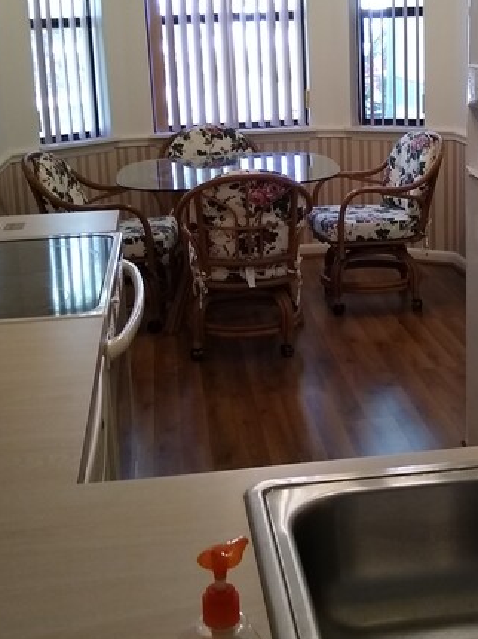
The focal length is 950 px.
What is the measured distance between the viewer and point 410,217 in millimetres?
4979

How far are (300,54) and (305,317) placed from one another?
1.97m

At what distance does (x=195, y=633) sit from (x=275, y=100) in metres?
5.59

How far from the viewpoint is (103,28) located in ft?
19.3

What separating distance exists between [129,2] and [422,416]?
3.50m

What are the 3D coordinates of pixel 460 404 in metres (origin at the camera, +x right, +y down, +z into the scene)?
(0.90, 0.34, 3.82)

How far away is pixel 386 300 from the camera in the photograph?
17.1 feet

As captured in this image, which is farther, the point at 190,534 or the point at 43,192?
the point at 43,192

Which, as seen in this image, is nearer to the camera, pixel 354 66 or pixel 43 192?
pixel 43 192

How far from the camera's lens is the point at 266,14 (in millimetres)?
5945

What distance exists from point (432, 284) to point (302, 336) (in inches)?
44.9

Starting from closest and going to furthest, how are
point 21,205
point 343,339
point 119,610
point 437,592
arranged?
1. point 119,610
2. point 437,592
3. point 343,339
4. point 21,205

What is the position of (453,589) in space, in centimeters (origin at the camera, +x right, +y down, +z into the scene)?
(27, 34, 122)

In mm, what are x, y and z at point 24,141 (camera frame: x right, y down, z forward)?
(-1257, -1049, 5620)

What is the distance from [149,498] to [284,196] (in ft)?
10.3

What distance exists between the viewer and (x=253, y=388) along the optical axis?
13.6ft

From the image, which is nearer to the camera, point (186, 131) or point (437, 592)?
point (437, 592)

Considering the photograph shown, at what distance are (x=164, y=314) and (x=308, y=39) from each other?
84.4 inches

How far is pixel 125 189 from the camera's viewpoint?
16.3 feet

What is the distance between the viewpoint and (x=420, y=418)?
3714 millimetres

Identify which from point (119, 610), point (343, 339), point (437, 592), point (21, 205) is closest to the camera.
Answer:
point (119, 610)

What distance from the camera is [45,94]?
18.8 ft

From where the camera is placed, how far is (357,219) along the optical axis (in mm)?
5017
